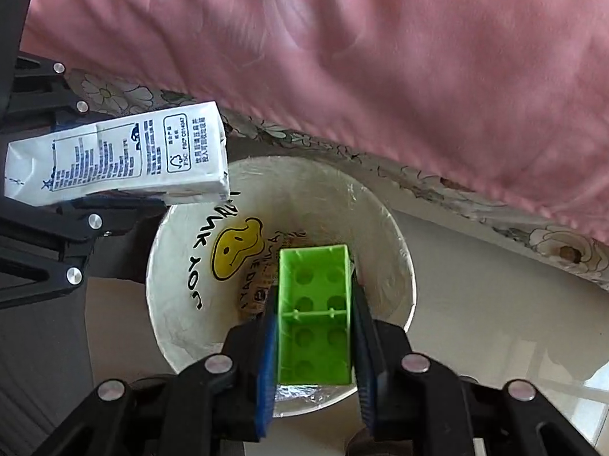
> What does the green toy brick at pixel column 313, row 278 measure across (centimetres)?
2.1 cm.
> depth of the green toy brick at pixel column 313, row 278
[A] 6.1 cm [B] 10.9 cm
B
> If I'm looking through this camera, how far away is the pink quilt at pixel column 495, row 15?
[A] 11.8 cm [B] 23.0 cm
A
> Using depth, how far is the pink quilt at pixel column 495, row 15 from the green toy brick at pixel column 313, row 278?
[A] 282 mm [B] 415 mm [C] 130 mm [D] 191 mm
C
